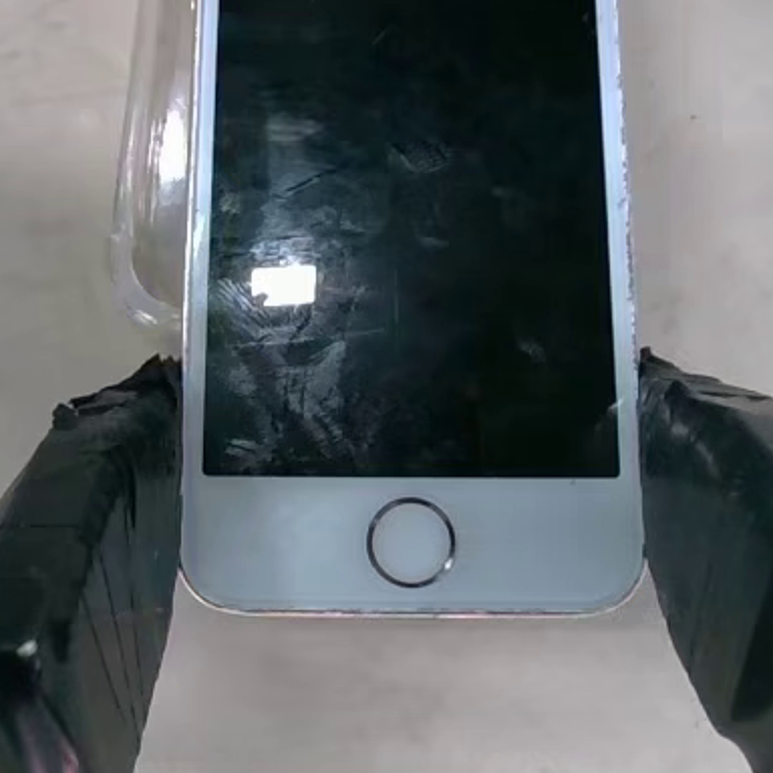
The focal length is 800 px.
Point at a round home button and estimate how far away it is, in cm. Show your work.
Location: (409, 534)
Endpoints: (367, 542), (455, 542)
Size in pixels = 455 - 367 = 88 px
True size ≈ 1.0 cm
Depth = focal length × true size / size in pixels = 800 × 1.0 / 88 = 9.1 cm
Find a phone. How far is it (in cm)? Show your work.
Location: (409, 343)
Endpoints: (190, 232), (627, 232)
Size in pixels = 627 - 190 = 437 px
True size ≈ 5.3 cm
Depth = focal length × true size / size in pixels = 800 × 5.3 / 437 = 9.7 cm
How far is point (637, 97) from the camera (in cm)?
11.6
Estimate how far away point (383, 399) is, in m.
0.094
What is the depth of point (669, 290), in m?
0.113
